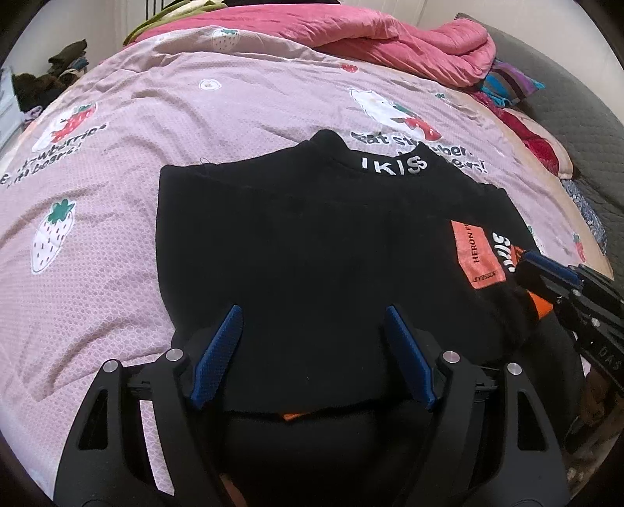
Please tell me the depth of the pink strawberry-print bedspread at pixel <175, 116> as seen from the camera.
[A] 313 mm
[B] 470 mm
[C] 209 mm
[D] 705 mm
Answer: C
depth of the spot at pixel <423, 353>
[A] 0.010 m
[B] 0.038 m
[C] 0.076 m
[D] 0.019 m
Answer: C
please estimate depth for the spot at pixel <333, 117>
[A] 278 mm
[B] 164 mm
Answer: A
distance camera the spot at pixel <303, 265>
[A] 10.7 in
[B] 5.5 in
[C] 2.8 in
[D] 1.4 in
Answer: B
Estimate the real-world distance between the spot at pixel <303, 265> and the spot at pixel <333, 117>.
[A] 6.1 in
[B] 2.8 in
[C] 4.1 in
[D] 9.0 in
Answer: D
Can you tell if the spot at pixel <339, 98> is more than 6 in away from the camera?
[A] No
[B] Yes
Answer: B
